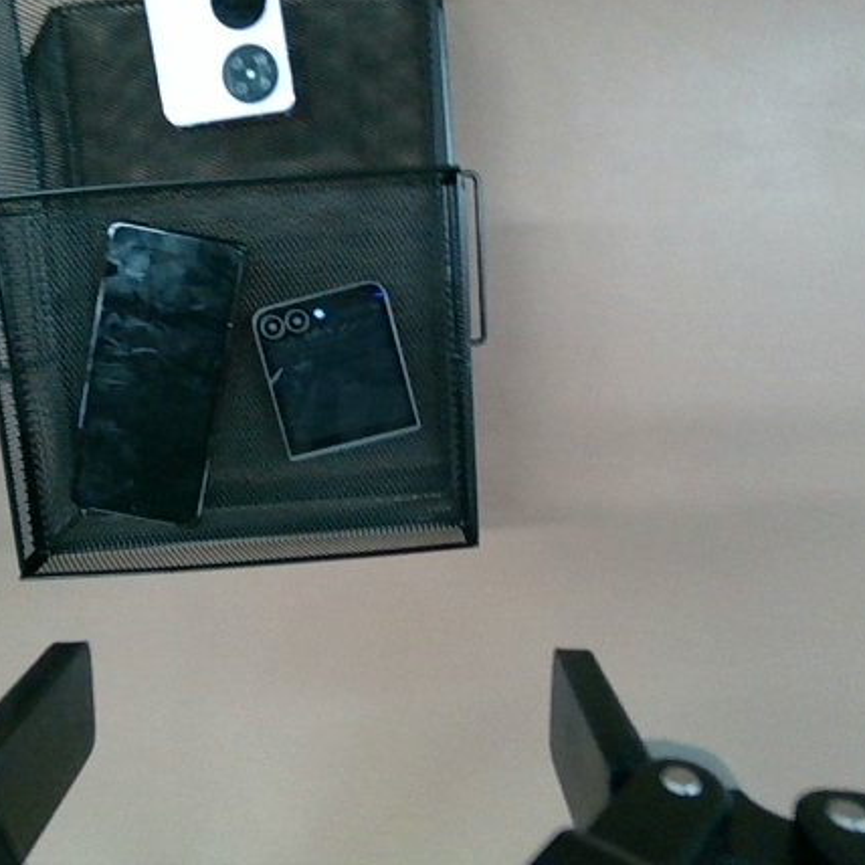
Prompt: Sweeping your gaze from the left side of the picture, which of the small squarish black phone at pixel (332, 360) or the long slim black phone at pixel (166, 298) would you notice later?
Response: The small squarish black phone

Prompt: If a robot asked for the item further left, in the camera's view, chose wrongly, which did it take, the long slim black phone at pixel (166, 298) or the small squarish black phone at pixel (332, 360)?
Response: The small squarish black phone

